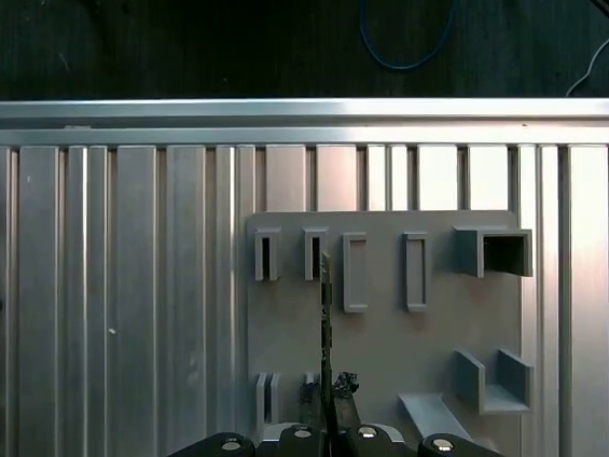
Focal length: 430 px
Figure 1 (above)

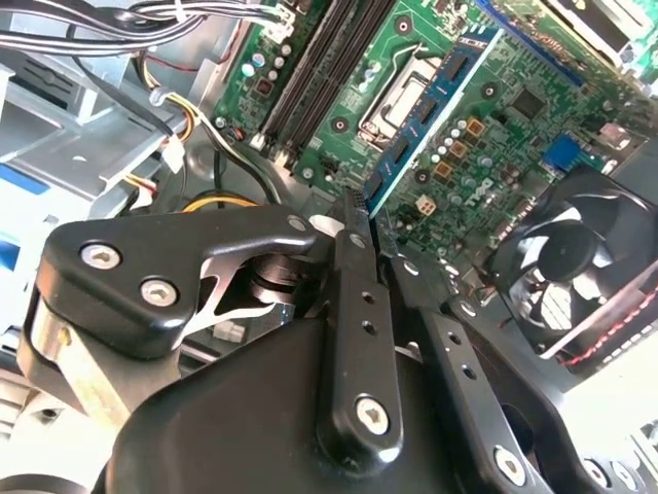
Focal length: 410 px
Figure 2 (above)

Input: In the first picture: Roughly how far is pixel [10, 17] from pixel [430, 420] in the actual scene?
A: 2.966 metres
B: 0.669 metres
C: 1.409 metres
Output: C
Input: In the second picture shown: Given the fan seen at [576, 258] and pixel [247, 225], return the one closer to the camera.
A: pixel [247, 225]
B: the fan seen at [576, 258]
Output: A
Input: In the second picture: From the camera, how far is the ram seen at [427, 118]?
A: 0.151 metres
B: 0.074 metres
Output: A
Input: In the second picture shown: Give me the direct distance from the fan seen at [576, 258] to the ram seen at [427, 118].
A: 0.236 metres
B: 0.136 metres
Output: B
